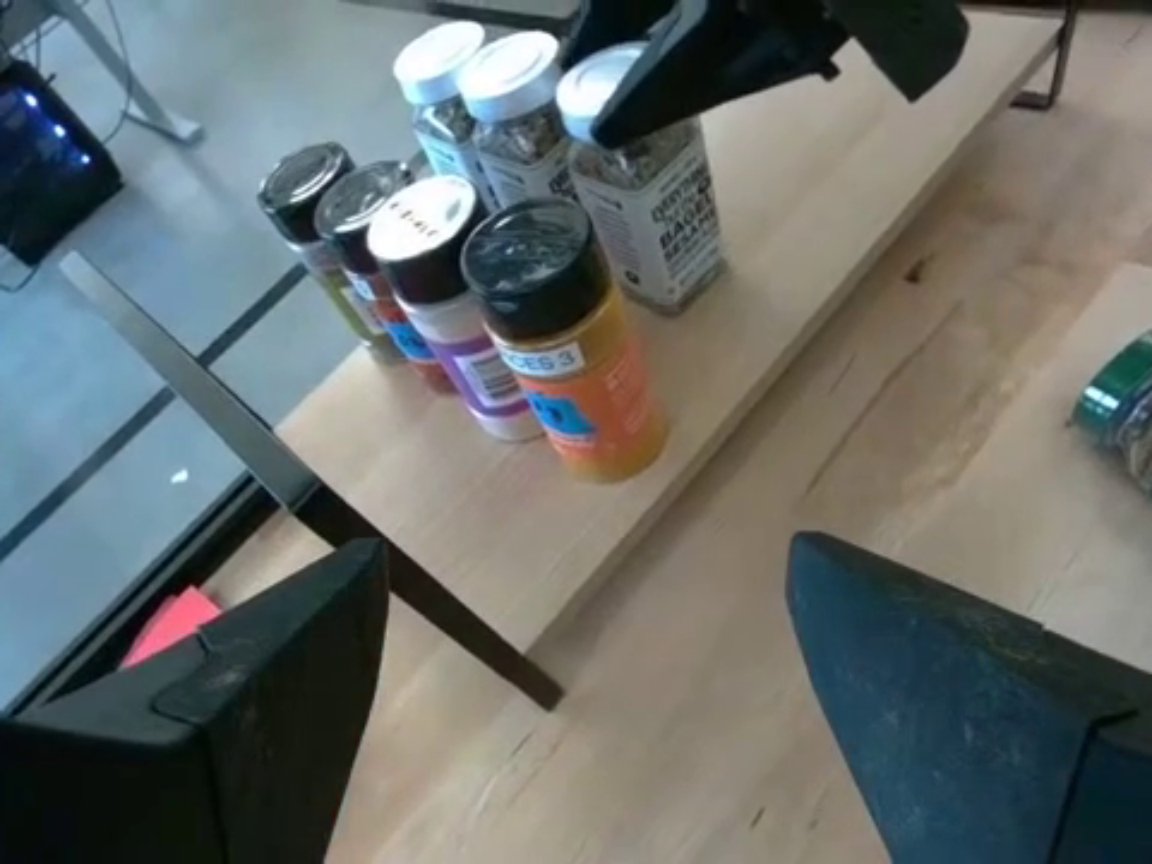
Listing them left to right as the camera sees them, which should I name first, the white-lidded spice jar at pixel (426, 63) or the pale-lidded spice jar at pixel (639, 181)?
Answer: the white-lidded spice jar
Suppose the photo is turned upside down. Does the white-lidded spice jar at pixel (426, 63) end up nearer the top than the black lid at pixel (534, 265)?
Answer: no
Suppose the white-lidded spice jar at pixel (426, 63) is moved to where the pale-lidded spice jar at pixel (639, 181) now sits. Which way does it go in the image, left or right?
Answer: right
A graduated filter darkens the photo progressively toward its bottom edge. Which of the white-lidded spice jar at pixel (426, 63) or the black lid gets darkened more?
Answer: the black lid
